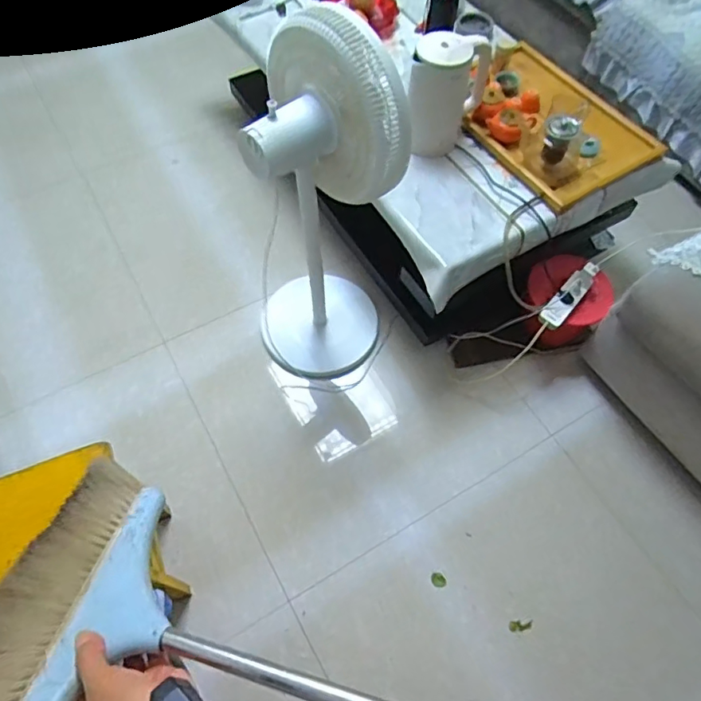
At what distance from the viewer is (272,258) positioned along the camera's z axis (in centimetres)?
142.1

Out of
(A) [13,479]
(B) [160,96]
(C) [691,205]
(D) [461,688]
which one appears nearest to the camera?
(A) [13,479]

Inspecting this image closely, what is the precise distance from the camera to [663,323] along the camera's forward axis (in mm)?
1167

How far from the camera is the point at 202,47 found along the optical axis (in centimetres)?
201.2

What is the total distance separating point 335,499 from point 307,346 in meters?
0.420

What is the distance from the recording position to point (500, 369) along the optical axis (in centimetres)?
151.6

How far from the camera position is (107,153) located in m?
1.935

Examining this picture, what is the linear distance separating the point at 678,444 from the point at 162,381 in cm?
136.1

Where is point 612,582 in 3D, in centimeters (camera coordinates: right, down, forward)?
(63.5, 56.2, 129.2)

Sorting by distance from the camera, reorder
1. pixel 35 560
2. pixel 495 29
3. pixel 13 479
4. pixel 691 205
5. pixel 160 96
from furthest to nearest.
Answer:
pixel 160 96 > pixel 691 205 > pixel 495 29 > pixel 13 479 > pixel 35 560

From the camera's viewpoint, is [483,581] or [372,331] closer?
[483,581]

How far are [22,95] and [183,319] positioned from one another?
1264 mm

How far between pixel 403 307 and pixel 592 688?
99.8 centimetres

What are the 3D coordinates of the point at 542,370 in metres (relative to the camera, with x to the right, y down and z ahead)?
(0.540, 0.055, 1.507)

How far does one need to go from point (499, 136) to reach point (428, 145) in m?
0.180

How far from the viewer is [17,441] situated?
4.510 feet

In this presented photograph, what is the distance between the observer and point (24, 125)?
6.547ft

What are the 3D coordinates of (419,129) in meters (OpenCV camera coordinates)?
(0.168, -0.538, 1.300)

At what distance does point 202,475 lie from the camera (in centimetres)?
136.7

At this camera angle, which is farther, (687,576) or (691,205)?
(691,205)

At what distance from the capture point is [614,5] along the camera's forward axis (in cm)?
178.3

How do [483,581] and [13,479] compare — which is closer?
[13,479]

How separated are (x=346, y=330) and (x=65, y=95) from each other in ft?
4.938
